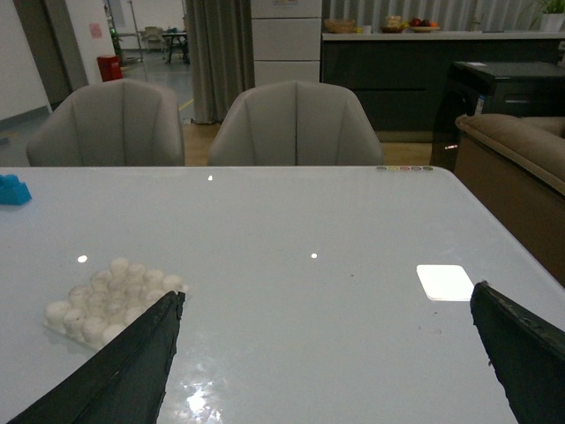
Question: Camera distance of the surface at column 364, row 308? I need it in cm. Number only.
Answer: 46.5

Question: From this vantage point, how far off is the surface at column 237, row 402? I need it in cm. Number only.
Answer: 35.2

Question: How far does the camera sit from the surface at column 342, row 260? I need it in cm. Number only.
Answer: 55.9

